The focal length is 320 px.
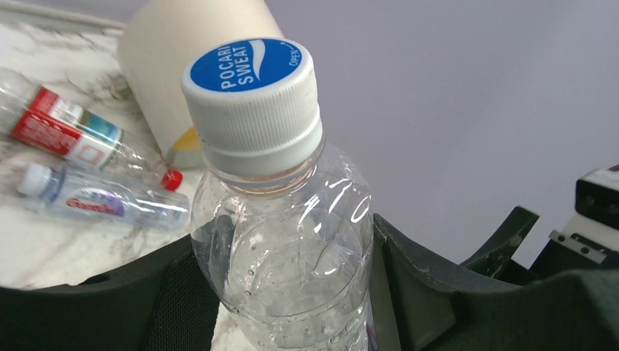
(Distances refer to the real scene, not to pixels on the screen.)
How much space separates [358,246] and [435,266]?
0.029 metres

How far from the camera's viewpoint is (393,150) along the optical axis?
0.745 meters

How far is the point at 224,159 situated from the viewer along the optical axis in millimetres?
81

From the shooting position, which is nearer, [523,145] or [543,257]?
[543,257]

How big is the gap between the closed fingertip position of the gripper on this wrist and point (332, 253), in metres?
0.052

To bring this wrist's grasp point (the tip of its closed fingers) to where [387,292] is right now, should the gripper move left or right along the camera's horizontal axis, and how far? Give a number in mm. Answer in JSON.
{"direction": "right", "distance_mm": 31}

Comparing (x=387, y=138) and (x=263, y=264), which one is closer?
(x=263, y=264)

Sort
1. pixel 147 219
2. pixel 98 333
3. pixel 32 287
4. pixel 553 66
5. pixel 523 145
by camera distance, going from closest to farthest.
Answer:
pixel 98 333, pixel 32 287, pixel 147 219, pixel 553 66, pixel 523 145

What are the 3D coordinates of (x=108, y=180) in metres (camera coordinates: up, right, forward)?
(-0.001, -0.240, 0.369)

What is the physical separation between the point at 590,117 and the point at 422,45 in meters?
0.344

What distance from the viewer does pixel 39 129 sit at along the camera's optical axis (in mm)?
334

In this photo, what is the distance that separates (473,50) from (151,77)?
596mm

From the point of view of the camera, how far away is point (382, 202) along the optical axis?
0.787m

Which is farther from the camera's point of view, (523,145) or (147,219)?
(523,145)

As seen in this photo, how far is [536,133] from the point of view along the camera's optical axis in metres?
0.630

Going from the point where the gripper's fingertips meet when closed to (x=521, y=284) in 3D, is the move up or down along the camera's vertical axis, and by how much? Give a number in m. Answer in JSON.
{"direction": "down", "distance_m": 0.080}

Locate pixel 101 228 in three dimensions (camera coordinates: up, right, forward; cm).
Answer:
(-6.0, -26.0, 38.8)

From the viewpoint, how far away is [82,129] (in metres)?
0.358

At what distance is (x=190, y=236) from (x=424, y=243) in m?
0.749

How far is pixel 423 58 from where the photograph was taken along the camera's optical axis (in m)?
0.673

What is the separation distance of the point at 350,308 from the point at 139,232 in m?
0.398

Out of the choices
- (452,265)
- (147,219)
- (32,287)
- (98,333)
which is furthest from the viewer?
(147,219)

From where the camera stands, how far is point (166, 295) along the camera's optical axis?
81 mm

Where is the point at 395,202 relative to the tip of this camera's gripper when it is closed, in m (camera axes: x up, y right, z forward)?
(-0.038, 0.212, 0.624)

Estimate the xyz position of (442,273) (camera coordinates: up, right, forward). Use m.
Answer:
(-0.023, 0.032, 0.077)

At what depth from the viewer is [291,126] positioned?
3.07 inches

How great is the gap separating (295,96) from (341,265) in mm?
56
